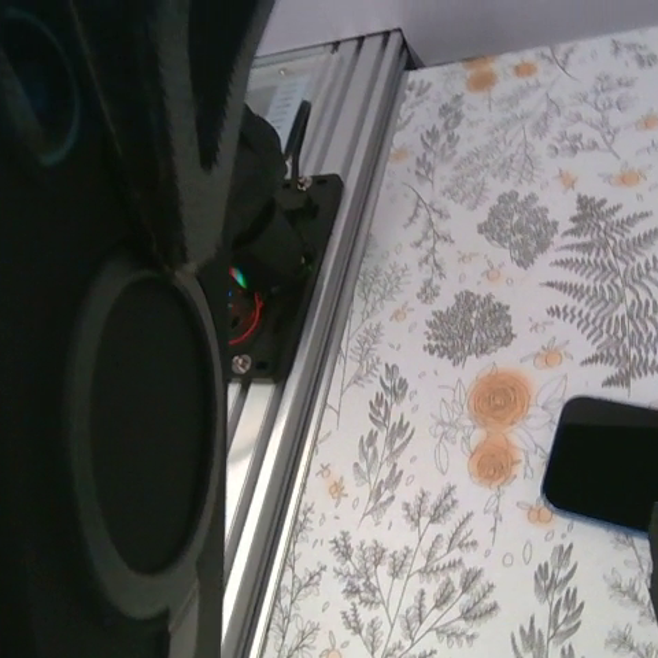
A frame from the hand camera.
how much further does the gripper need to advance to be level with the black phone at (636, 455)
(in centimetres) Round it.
19 centimetres
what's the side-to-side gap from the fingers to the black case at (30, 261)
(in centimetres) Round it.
4 centimetres to the left
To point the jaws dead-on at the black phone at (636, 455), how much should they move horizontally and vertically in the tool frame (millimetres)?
122 millimetres to the right and 124 millimetres down
